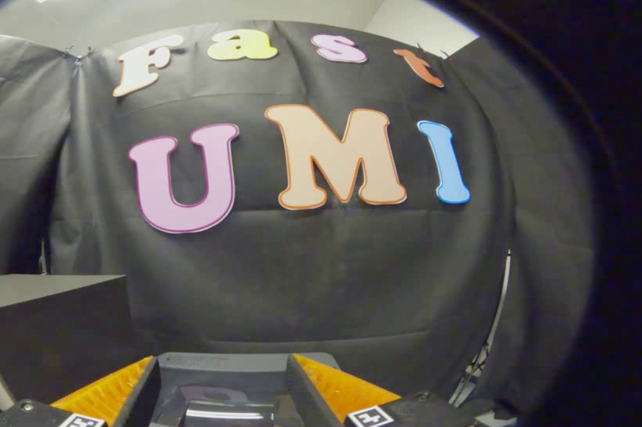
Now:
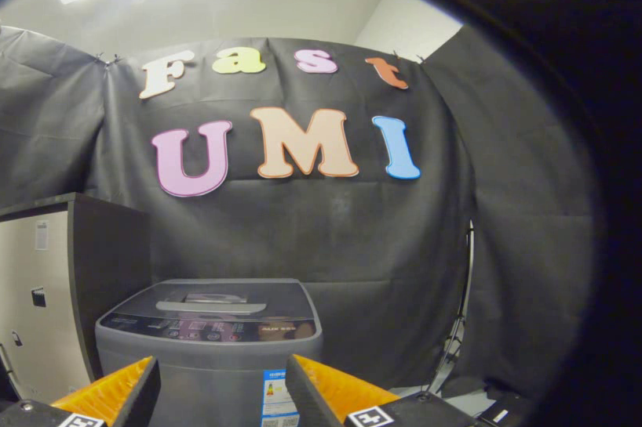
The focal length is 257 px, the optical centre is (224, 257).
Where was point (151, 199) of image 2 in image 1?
[133, 234]
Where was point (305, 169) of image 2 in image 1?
[343, 195]
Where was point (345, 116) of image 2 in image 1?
[387, 119]
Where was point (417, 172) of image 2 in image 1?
[467, 195]
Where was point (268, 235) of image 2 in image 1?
[292, 287]
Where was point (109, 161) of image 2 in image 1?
[77, 182]
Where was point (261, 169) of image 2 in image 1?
[284, 196]
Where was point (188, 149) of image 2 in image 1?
[179, 165]
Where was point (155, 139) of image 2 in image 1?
[133, 151]
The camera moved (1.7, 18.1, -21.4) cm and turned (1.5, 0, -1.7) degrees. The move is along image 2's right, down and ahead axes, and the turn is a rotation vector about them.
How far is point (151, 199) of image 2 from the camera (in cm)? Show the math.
Same point in image 1: (133, 234)
Lens distortion: too large to triangulate
Depth by eye ≈ 88.3 cm
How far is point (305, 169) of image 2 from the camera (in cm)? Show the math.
Same point in image 1: (343, 195)
Lens distortion: too large to triangulate
Depth by eye ≈ 76.0 cm
